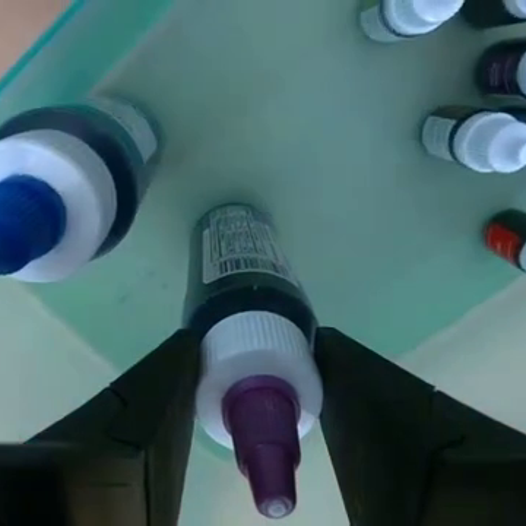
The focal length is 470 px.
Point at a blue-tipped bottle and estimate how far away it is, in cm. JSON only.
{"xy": [51, 184], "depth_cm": 8.2}
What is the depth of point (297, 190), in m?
0.186
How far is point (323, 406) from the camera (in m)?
0.092
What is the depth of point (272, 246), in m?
0.137
